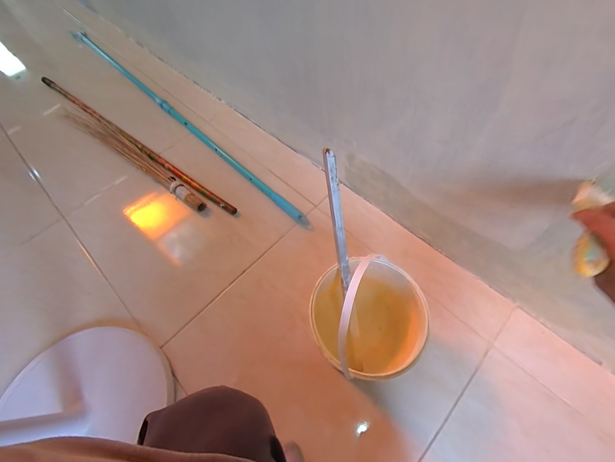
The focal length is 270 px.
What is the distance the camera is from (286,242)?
699 mm

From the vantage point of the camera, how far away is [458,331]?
572 mm

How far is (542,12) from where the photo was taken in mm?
276

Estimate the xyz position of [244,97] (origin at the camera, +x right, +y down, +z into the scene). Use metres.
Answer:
(-0.209, -0.444, 0.907)

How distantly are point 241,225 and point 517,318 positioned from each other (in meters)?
0.68

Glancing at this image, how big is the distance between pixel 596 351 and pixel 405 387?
15.08 inches

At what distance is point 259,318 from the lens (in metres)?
0.62

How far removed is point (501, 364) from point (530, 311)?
0.14m

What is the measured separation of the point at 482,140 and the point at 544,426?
1.741ft

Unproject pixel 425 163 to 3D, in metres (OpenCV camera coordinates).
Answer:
(0.225, -0.127, 0.516)

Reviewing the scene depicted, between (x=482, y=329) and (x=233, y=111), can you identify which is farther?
(x=233, y=111)

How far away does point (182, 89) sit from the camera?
3.270 ft

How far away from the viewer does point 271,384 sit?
558 millimetres

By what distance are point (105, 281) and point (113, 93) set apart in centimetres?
70.8

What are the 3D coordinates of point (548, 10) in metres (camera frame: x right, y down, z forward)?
(0.241, -0.221, 0.272)

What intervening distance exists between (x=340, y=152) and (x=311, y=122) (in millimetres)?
106

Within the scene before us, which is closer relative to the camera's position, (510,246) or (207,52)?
(510,246)

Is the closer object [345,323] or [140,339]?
[345,323]

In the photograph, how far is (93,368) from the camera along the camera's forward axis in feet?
1.85

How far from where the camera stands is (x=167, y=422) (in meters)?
0.20

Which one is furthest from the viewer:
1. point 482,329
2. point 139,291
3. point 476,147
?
point 139,291

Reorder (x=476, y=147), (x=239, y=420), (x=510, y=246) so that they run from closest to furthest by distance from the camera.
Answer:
1. (x=239, y=420)
2. (x=476, y=147)
3. (x=510, y=246)

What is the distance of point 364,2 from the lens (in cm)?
40.5
